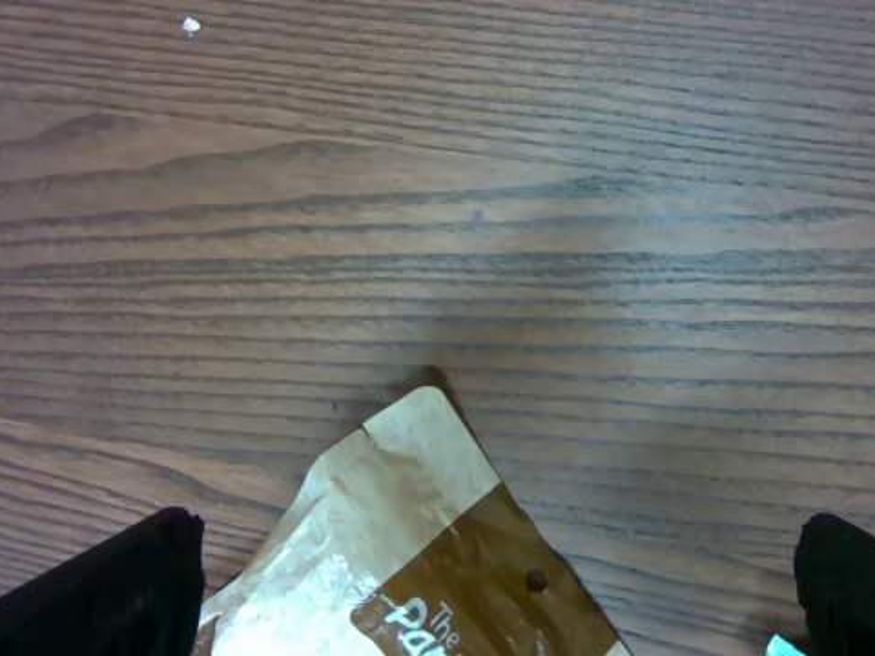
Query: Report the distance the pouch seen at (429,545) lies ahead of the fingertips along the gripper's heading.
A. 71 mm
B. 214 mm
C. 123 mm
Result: A.
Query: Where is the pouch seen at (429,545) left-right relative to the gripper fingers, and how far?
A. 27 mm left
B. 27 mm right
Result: A.
